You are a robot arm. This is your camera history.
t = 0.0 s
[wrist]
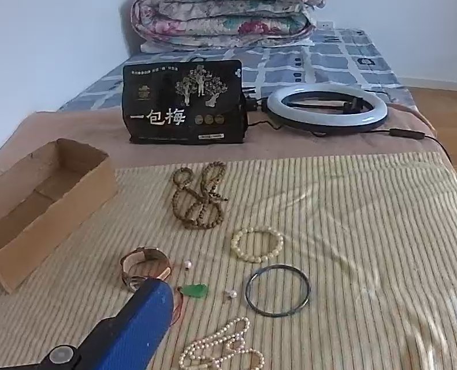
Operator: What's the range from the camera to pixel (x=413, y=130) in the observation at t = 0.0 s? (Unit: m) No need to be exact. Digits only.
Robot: 0.63
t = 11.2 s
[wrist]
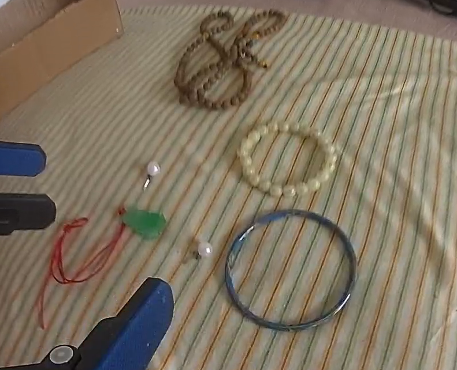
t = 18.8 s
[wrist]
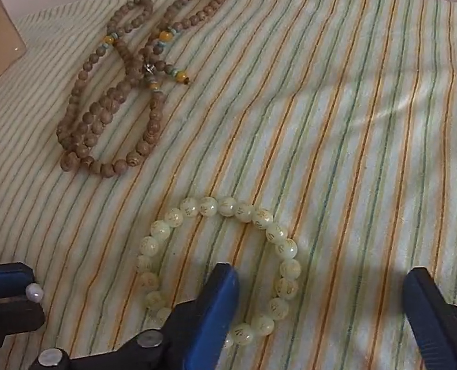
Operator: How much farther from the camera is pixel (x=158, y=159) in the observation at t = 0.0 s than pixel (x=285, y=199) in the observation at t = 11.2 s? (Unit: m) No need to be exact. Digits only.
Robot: 0.42
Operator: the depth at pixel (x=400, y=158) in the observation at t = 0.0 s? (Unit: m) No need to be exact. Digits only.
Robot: 0.54
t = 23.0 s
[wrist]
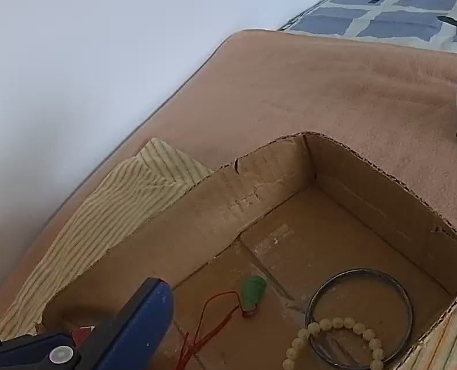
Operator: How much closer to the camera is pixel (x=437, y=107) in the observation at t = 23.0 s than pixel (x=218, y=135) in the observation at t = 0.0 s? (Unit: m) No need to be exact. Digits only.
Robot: 0.32
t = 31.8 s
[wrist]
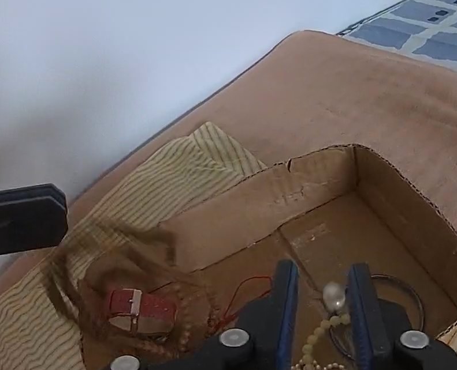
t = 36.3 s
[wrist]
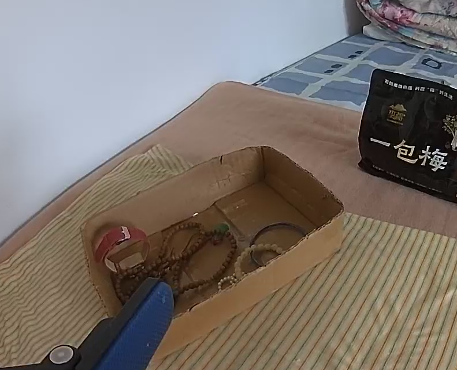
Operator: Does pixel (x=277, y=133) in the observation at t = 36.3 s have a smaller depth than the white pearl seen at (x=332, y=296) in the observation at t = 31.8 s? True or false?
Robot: False.
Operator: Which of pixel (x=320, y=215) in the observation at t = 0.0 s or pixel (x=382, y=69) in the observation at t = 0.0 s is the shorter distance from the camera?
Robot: pixel (x=320, y=215) in the observation at t = 0.0 s
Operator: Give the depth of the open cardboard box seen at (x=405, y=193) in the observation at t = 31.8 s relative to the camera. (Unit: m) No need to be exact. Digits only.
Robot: 0.23
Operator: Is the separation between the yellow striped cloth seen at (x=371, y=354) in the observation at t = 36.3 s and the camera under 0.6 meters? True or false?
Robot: True.
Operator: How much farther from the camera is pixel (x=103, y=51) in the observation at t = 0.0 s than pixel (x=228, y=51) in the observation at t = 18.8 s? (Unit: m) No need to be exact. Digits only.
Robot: 1.01
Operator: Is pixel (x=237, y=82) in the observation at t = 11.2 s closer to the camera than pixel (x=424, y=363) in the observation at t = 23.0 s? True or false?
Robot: False.
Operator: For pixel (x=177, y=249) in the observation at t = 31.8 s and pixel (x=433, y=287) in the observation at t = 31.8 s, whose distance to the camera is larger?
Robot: pixel (x=177, y=249) in the observation at t = 31.8 s
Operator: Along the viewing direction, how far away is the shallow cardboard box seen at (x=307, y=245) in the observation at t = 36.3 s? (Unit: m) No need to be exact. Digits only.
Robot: 0.33
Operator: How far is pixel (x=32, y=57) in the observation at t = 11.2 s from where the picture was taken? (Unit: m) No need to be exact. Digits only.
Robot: 0.30
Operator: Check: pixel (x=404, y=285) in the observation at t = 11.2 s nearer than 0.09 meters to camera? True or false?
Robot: False.
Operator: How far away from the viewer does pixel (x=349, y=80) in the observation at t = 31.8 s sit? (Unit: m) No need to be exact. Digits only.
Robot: 0.45
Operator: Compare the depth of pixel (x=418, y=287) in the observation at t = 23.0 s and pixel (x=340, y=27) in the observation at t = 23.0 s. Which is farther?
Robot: pixel (x=340, y=27) in the observation at t = 23.0 s
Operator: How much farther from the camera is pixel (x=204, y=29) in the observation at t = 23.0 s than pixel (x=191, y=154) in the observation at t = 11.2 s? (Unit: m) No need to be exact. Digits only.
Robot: 0.28
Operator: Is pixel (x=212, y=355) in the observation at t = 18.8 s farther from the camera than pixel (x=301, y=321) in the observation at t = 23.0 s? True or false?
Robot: False.
